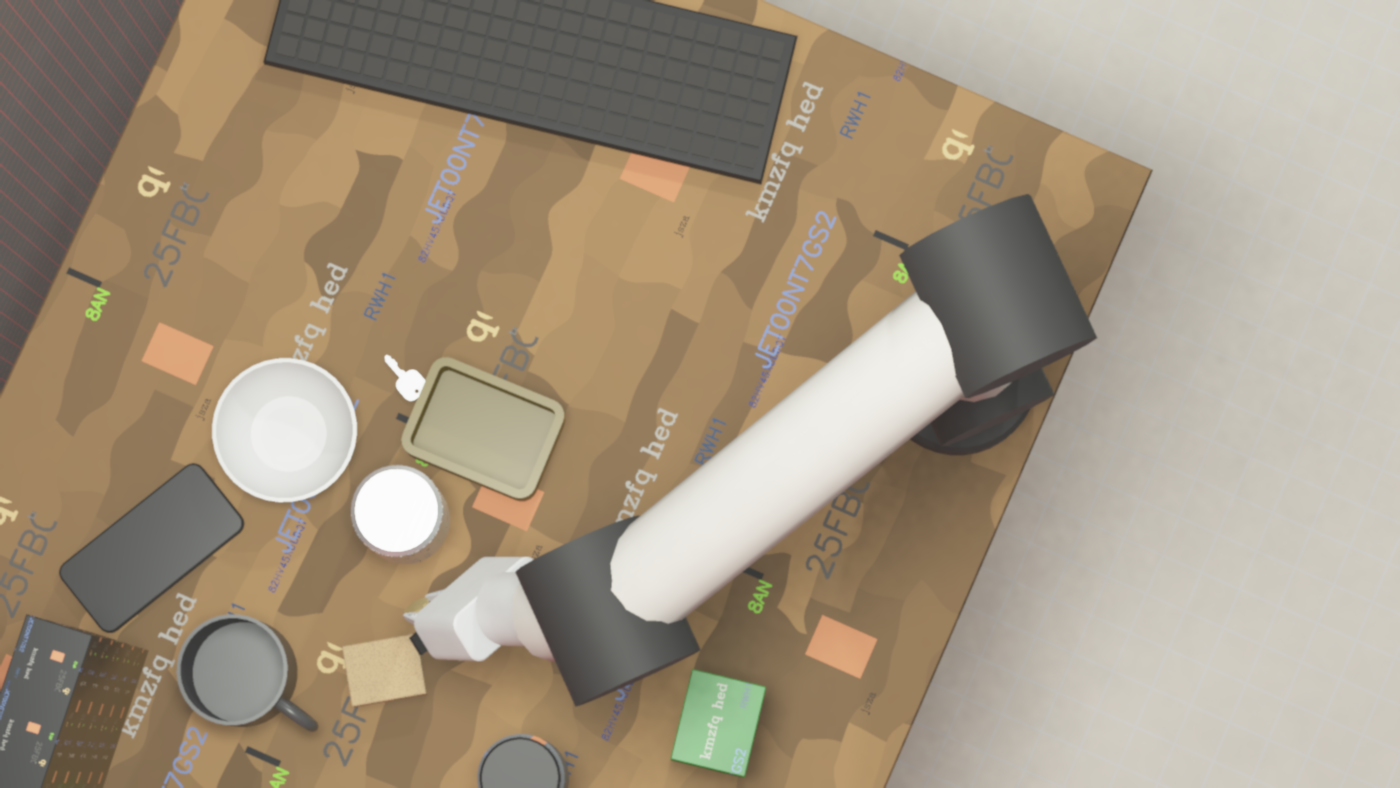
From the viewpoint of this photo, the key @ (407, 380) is 3.07 m away.
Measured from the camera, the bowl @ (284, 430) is 3.06 m away.
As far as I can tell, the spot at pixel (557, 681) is 3.04 m from the camera.
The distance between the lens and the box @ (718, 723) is 2.92 m.
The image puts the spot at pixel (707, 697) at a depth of 2.92 m.
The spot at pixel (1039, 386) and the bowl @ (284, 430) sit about 0.64 m from each other.
